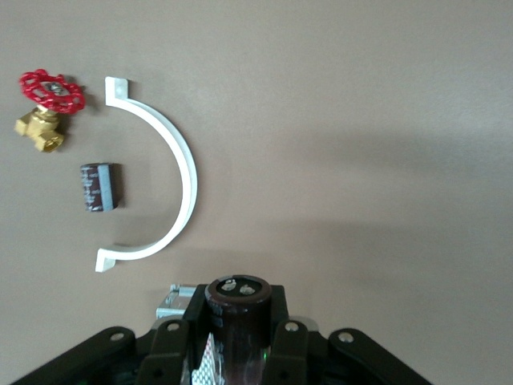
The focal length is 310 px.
Within the frame, could more equal-width items be lined up side by side to the right of the capacitor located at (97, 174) than to its left?
yes
Where, right or left, would the capacitor be in a left-right mirrored copy of the picture?
right
For someone standing behind the camera and looking the same way, is the red handwheel to their left or right?
left
